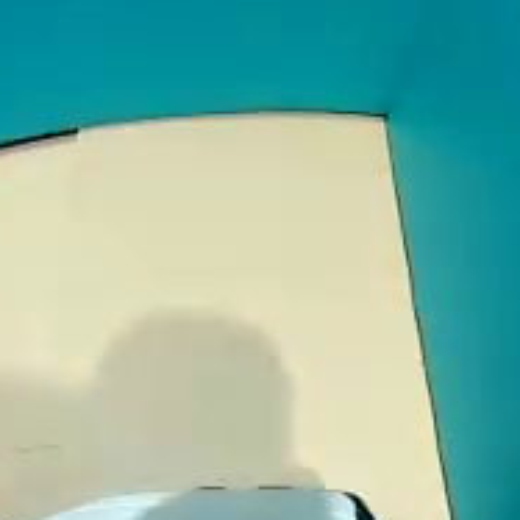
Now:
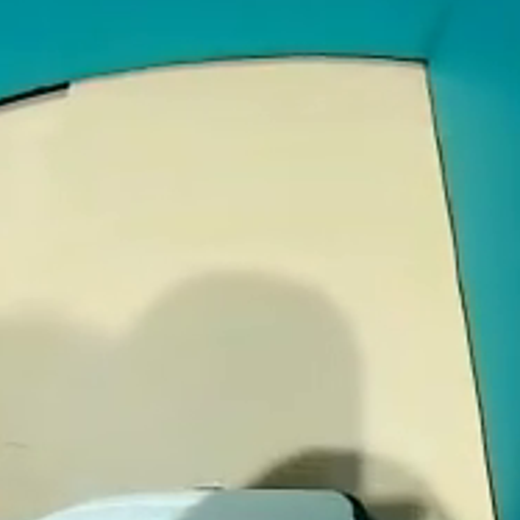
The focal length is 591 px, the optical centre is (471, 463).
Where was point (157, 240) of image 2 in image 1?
[155, 277]
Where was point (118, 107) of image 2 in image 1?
[116, 152]
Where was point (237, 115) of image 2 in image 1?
[223, 165]
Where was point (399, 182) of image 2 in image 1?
[362, 228]
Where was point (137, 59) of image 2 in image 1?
[134, 109]
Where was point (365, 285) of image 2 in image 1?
[334, 319]
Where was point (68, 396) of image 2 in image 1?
[78, 412]
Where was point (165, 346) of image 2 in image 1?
[164, 370]
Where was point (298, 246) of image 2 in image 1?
[277, 285]
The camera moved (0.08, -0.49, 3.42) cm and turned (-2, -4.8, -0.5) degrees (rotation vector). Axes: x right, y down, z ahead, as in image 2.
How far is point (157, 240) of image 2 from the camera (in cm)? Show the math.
Match in image 1: (155, 277)
Lens distortion: too large to triangulate
Estimated depth ≈ 16.2 cm
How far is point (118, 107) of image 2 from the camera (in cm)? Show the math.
Match in image 1: (116, 152)
Lens distortion: too large to triangulate
Estimated depth ≈ 15.9 cm
